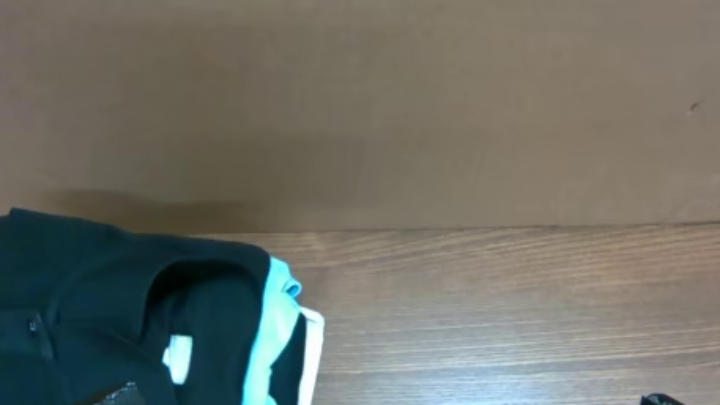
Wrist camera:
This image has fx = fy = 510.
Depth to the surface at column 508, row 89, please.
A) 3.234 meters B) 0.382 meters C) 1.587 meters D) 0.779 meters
B)
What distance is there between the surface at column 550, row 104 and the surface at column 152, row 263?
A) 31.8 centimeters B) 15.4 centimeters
A)
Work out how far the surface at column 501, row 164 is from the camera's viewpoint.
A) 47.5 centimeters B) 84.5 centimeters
A)
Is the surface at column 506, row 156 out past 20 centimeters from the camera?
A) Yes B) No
A)
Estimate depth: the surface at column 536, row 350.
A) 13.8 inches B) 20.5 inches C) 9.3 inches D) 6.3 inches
B)
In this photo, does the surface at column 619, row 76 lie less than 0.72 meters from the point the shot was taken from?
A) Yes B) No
A)
